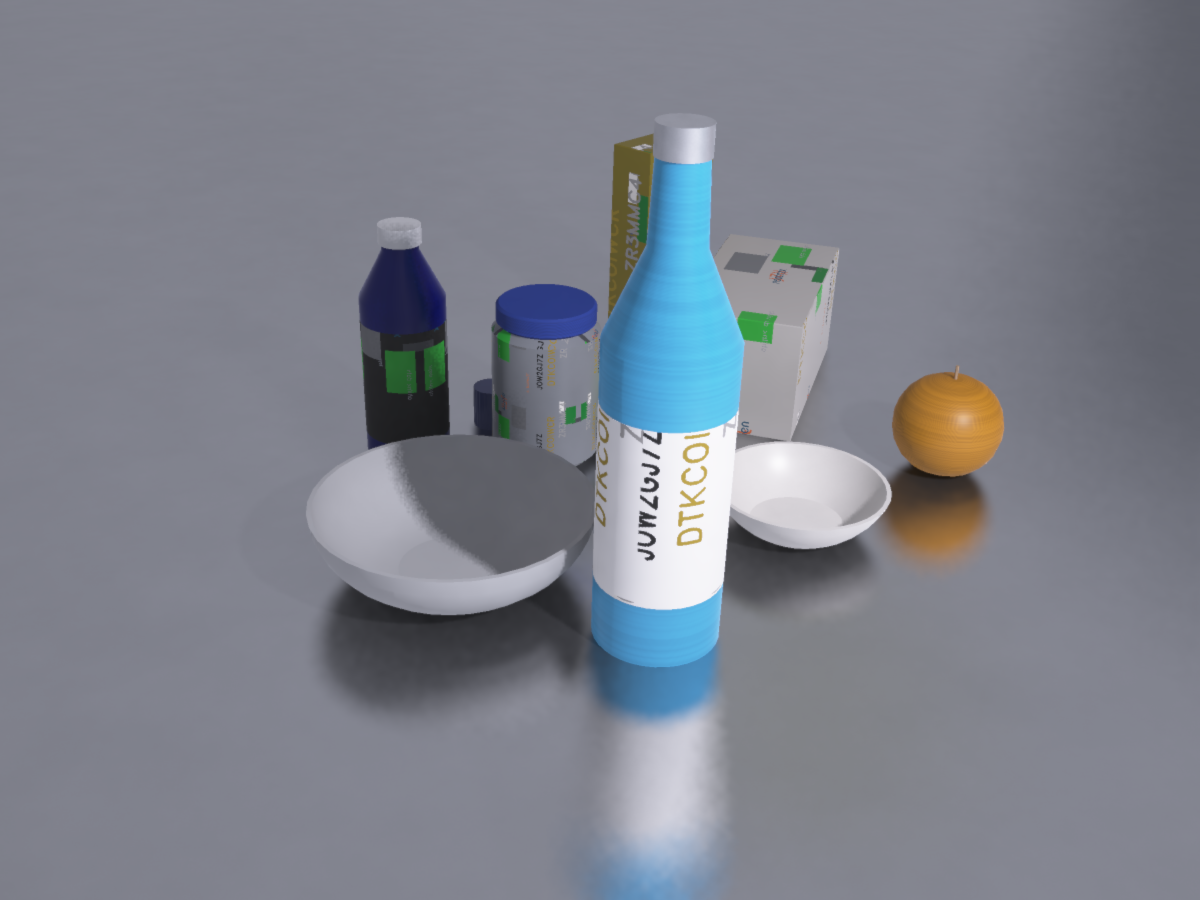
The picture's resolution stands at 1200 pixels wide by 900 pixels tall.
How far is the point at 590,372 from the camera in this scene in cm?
90.5

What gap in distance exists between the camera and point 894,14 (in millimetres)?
2698

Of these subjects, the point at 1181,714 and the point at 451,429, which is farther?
the point at 451,429

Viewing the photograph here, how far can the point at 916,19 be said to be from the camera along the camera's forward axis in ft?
8.700

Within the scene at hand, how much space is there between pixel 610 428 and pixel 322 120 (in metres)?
1.260

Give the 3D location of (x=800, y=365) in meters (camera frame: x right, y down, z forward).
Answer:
(0.150, -0.063, 0.964)

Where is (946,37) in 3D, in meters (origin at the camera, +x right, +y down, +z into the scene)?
(0.667, -0.794, 2.484)

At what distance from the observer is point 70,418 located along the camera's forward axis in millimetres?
982

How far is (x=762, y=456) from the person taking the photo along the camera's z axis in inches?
35.66

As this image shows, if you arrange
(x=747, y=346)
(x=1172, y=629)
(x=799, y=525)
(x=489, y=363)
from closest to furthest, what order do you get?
(x=1172, y=629)
(x=799, y=525)
(x=747, y=346)
(x=489, y=363)

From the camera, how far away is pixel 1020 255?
4.517ft

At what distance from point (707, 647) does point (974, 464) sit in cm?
28.4

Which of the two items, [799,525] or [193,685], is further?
[799,525]

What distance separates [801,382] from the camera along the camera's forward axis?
0.989m

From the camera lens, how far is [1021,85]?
2.123 metres

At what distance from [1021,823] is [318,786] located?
34.7cm

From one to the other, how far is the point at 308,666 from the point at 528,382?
0.263m
